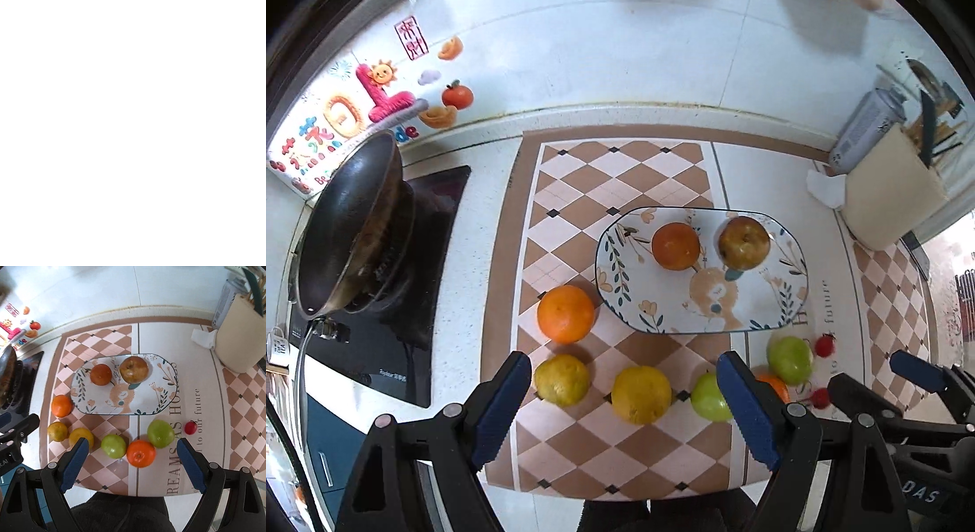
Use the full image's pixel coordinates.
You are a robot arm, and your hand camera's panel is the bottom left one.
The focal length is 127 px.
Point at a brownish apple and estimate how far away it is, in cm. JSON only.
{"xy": [134, 369], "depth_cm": 26.6}
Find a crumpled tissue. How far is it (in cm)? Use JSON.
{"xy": [203, 337], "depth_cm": 31.4}
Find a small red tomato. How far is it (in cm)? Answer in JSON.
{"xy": [190, 427], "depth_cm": 25.7}
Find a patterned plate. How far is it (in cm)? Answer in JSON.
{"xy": [150, 397], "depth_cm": 30.3}
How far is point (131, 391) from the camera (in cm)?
31.4
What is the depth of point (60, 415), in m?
0.31
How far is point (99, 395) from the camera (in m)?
0.33
